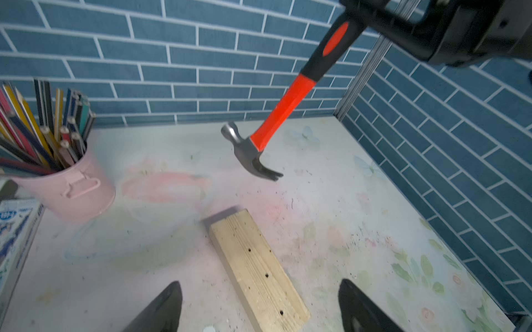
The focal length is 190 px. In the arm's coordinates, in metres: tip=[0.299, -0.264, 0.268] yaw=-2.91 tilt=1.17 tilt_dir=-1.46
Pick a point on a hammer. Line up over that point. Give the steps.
Hammer: pixel (348, 28)
Spot straight below the gripper: (214, 322)
Offset right in the picture ≈ 0.055 m
Offset up in the picture ≈ 0.169 m
Picture right, in the arm's axes = (cos(yaw), sin(yaw)) = (cos(-2.91), sin(-2.91)) = (-0.973, -0.230)
Picture up, in the arm's axes = (-sin(yaw), cos(yaw)) = (0.230, -0.973)
Move = offset right * picture right + offset up * picture up = 0.055 * (-0.973, -0.230) + 0.169 * (0.230, -0.973) = (-0.015, -0.177) m
New position = tip + move = (0.299, -0.264) + (-0.015, -0.177) = (0.284, -0.441) m
Length of the move = sqrt((-0.015)^2 + (-0.177)^2) = 0.178 m
Lined up already (within 0.02 m)? 0.178 >= 0.02, so no
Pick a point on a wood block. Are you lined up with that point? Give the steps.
Wood block: pixel (272, 302)
Spot straight below the gripper: (214, 322)
Offset right in the picture ≈ 0.080 m
Offset up in the picture ≈ 0.022 m
Picture right, in the arm's axes = (cos(yaw), sin(yaw)) = (cos(-2.91), sin(-2.91)) = (-0.973, -0.230)
Picture up, in the arm's axes = (-sin(yaw), cos(yaw)) = (0.230, -0.973)
Move = offset right * picture right + offset up * picture up = 0.080 * (-0.973, -0.230) + 0.022 * (0.230, -0.973) = (-0.073, -0.040) m
New position = tip + move = (0.299, -0.264) + (-0.073, -0.040) = (0.226, -0.304) m
Length of the move = sqrt((-0.073)^2 + (-0.040)^2) = 0.083 m
Lined up (within 0.02 m)? 0.083 >= 0.02, so no
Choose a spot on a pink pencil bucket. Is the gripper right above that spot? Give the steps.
Pink pencil bucket: pixel (76, 191)
Spot straight below the gripper: (214, 322)
Offset right in the picture ≈ -0.234 m
Offset up in the picture ≈ 0.141 m
Picture right, in the arm's axes = (cos(yaw), sin(yaw)) = (cos(-2.91), sin(-2.91)) = (-0.973, -0.230)
Picture up, in the arm's axes = (-sin(yaw), cos(yaw)) = (0.230, -0.973)
Move = offset right * picture right + offset up * picture up = -0.234 * (-0.973, -0.230) + 0.141 * (0.230, -0.973) = (0.260, -0.083) m
New position = tip + move = (0.299, -0.264) + (0.260, -0.083) = (0.559, -0.347) m
Length of the move = sqrt(0.260^2 + (-0.083)^2) = 0.273 m
Lined up (within 0.02 m)? 0.273 >= 0.02, so no
